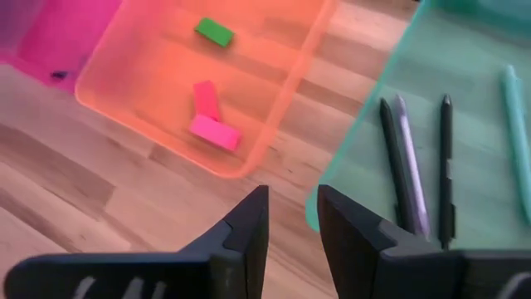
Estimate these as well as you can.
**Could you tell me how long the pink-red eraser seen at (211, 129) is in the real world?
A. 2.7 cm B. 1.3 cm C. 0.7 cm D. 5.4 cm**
D. 5.4 cm

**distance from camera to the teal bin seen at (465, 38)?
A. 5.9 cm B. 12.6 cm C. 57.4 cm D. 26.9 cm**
D. 26.9 cm

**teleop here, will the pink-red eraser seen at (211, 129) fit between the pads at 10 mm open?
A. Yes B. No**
B. No

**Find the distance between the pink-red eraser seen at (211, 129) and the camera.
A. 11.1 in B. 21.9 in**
A. 11.1 in

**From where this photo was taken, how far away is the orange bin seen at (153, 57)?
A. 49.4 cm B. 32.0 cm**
B. 32.0 cm

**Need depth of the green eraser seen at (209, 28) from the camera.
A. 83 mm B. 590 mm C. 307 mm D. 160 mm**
C. 307 mm

